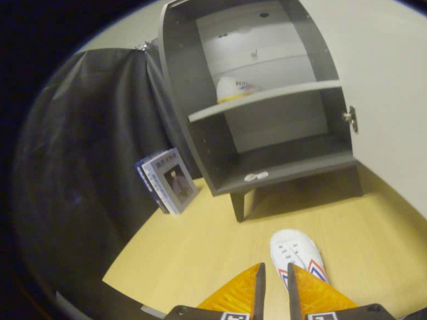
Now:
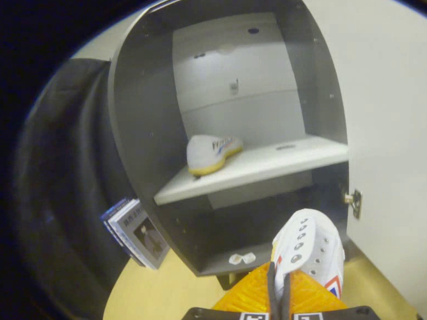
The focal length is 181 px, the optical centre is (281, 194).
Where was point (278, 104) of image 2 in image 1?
[292, 65]
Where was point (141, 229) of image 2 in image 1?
[171, 173]
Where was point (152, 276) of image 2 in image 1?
[175, 221]
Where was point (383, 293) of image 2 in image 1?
[395, 226]
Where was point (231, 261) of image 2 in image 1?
[246, 179]
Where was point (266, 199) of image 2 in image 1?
[286, 143]
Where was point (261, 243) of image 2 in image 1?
[276, 166]
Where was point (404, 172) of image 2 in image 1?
[373, 77]
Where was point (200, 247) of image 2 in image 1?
[221, 168]
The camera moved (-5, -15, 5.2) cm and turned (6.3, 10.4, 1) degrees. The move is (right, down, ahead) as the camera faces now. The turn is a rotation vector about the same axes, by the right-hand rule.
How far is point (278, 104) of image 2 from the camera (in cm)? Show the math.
Same point in image 1: (292, 65)
Lens distortion: too large to triangulate
Depth ≈ 45.0 cm
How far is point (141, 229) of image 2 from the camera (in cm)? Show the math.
Same point in image 1: (171, 173)
Lens distortion: too large to triangulate
Depth ≈ 44.0 cm
